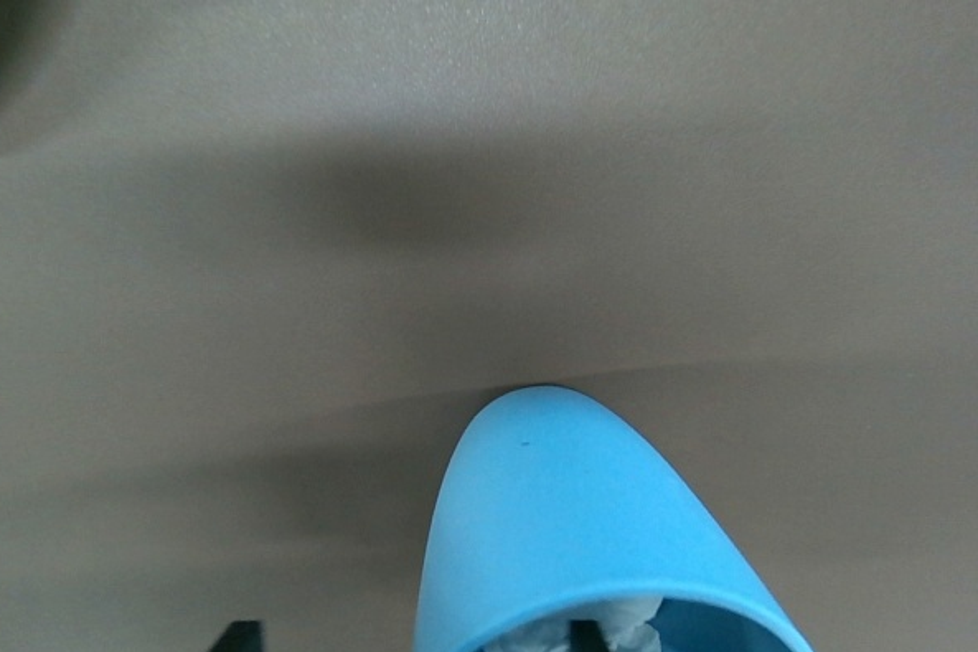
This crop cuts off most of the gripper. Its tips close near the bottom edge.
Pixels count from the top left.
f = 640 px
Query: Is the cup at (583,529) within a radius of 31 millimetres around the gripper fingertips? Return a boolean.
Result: False
